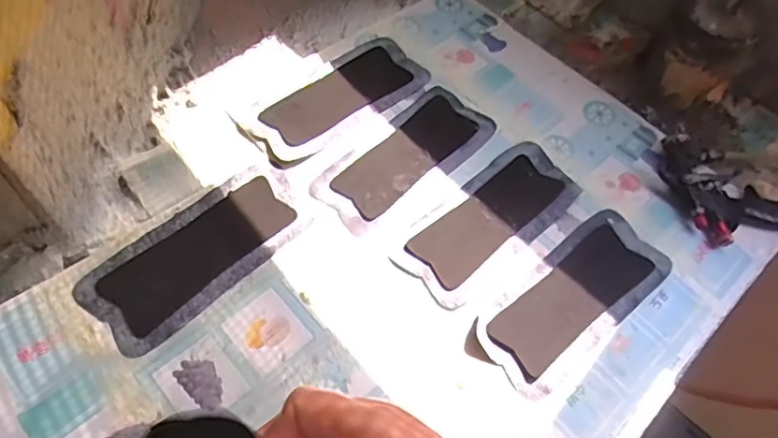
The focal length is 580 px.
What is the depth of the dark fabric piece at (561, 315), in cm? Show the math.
Endpoints: (631, 226), (503, 371)
True span ~ 19.4 cm
Span in the image = sqrt((631 - 503)**2 + (371 - 226)**2) = 193 px
Depth = focal length * true span / span in the image = 580 * 19.4 / 193 = 58.3 cm
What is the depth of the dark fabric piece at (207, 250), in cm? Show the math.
Endpoints: (101, 322), (289, 184)
True span ~ 23.1 cm
Span in the image = sqrt((289 - 101)**2 + (322 - 184)**2) = 233 px
Depth = focal length * true span / span in the image = 580 * 23.1 / 233 = 57.5 cm
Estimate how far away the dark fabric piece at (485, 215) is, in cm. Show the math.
Endpoints: (423, 282), (553, 163)
True span ~ 19.0 cm
Span in the image = sqrt((553 - 423)**2 + (282 - 163)**2) = 176 px
Depth = focal length * true span / span in the image = 580 * 19.0 / 176 = 62.6 cm
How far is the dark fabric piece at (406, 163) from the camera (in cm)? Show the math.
Endpoints: (345, 227), (487, 116)
True span ~ 20.3 cm
Span in the image = sqrt((487 - 345)**2 + (227 - 116)**2) = 180 px
Depth = focal length * true span / span in the image = 580 * 20.3 / 180 = 65.4 cm
